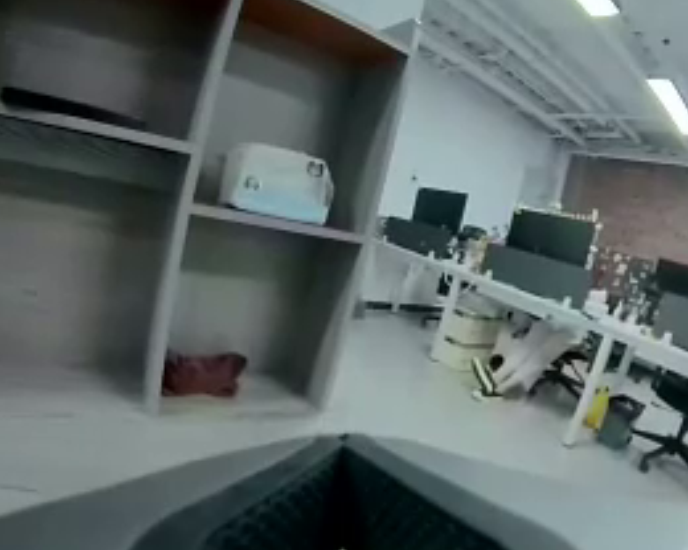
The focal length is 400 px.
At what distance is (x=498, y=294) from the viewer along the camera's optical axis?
8.211ft

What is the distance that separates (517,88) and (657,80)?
1762mm

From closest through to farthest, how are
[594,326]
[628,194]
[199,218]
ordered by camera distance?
[199,218] → [594,326] → [628,194]

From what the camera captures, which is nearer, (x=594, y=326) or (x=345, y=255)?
(x=345, y=255)

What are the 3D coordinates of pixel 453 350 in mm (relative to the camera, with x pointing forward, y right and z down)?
(2800, 793, 550)

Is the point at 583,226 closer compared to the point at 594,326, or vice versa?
the point at 594,326

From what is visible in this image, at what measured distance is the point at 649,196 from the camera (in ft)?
12.95

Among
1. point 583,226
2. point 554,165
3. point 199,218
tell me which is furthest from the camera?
point 554,165

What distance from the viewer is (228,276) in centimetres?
57.4

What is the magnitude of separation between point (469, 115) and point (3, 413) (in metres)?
4.34

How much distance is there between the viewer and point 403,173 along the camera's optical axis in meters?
3.68

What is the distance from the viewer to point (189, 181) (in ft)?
1.31

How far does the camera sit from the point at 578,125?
4.25m

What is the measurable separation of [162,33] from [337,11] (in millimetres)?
227

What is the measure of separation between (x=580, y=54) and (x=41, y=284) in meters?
3.92

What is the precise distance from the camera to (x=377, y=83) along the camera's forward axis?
54.4cm

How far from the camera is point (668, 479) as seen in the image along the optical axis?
1.66 meters

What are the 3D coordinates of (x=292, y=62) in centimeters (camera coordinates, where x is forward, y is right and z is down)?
(52.7, -7.5, -31.1)

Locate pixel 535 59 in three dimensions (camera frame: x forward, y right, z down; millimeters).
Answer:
(3025, 1714, -1891)

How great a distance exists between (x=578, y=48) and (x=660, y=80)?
801mm

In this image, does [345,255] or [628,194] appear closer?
[345,255]

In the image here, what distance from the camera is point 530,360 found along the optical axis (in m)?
2.47

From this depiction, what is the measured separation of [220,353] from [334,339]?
18.0 cm
